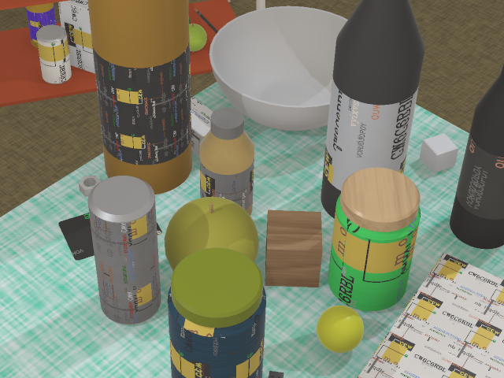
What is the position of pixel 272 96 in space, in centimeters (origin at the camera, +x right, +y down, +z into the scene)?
(2.2, -10.1, 110.0)

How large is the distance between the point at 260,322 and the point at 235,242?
14.6 cm

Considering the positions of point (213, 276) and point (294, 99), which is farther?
point (294, 99)

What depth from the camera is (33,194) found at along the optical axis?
2040 mm

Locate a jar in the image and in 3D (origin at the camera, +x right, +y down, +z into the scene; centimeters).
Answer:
(373, 239), at (9.9, 4.1, 82.0)

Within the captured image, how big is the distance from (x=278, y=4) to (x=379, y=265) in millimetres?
1798

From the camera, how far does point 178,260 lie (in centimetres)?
86.4

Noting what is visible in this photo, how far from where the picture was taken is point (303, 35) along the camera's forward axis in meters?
1.12

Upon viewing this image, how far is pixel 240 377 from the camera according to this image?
745 millimetres

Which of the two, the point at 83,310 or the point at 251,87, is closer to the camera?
the point at 83,310

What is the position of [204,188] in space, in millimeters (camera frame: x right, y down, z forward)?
(-45, 0, 941)

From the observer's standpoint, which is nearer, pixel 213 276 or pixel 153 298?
pixel 213 276

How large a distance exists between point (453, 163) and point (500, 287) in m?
0.18

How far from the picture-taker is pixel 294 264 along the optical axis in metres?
0.89

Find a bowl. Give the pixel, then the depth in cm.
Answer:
(279, 64), 112.6 cm

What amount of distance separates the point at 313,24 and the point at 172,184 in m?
0.26

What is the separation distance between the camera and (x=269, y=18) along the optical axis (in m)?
1.11

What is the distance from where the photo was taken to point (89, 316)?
87.8 centimetres

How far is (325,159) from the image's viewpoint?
949 millimetres
